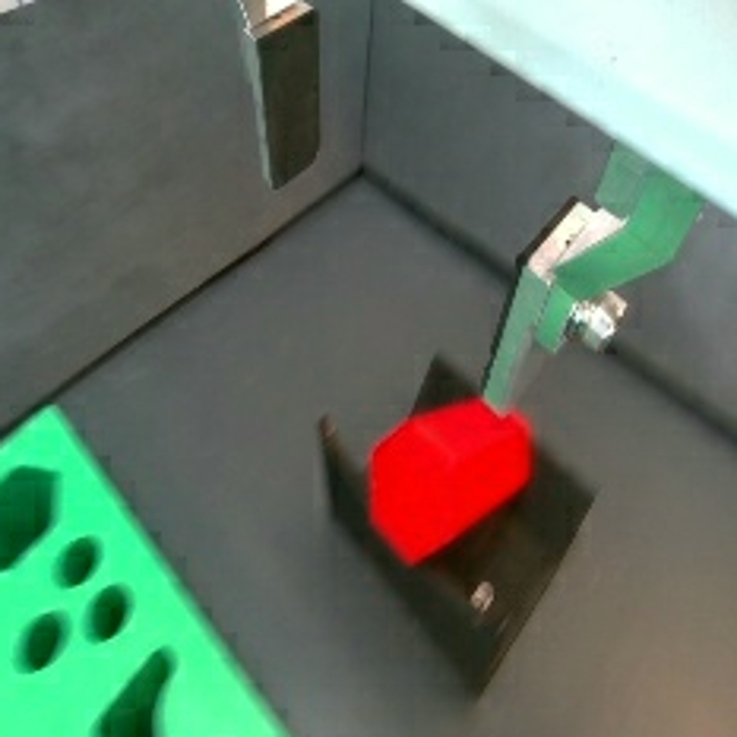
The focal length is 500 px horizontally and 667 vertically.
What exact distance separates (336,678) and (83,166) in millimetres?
349

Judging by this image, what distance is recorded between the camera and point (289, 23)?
13.4cm

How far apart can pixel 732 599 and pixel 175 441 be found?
36.3cm

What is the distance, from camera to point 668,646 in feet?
0.915

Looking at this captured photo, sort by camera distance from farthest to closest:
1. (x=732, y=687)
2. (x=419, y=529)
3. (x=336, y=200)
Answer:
(x=336, y=200)
(x=732, y=687)
(x=419, y=529)

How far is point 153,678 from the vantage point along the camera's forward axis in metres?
0.242

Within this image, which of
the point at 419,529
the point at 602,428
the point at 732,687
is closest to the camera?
the point at 419,529

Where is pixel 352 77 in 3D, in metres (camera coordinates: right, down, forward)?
(-0.017, -0.229, 0.514)

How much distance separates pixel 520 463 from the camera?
0.962 ft

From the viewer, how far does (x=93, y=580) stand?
0.253 metres

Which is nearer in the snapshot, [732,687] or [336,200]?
[732,687]

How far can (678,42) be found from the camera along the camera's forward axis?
63 millimetres

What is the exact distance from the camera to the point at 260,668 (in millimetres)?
278

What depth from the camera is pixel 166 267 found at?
420 mm

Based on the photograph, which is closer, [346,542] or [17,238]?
[346,542]

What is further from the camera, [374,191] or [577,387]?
[374,191]

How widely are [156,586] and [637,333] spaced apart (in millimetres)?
351

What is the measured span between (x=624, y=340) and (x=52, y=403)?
445 millimetres

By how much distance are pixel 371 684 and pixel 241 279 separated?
0.285 m

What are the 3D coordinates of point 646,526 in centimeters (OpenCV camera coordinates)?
(17.5, 7.5, 31.6)

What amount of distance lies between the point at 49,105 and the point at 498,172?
37.4 cm

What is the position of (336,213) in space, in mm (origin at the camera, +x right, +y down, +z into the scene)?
(-32, -117, 494)

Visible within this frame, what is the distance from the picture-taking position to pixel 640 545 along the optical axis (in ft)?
1.015
